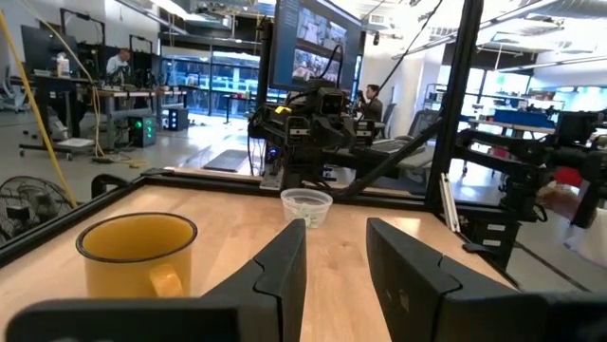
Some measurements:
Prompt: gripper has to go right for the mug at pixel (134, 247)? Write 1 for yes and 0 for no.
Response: 0

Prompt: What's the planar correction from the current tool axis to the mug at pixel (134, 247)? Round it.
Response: It's 9 inches to the left and 6 inches down in the gripper's frame.

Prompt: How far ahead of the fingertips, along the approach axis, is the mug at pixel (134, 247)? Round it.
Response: About 9 inches along the axis.

